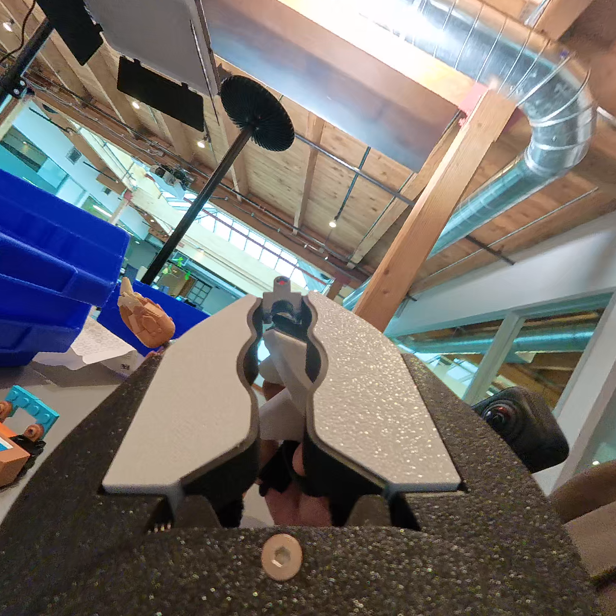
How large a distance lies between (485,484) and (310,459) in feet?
0.110

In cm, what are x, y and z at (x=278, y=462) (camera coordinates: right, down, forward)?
(-2.0, 10.0, 21.2)

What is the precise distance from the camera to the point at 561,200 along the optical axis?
3.273m

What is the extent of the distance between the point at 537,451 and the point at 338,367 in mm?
161

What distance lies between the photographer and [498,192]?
2419 millimetres

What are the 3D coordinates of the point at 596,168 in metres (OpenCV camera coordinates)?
(1.675, -0.797, 2.194)

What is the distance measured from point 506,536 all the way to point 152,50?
0.918 metres

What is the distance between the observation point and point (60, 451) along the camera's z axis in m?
0.064

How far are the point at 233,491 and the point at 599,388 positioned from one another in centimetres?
247.3

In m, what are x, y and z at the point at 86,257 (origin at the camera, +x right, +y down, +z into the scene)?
(-0.214, -0.045, 0.317)

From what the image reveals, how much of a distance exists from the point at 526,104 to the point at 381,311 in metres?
1.201

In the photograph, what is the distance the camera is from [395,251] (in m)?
1.887

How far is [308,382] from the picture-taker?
0.528 feet

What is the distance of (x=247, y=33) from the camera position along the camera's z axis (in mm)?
2390

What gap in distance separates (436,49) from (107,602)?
2240 millimetres

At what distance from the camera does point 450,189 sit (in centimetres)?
197.7

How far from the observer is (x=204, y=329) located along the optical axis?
0.103m

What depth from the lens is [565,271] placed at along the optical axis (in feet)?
9.203

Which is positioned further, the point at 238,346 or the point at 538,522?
the point at 238,346

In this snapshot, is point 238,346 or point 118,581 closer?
point 118,581
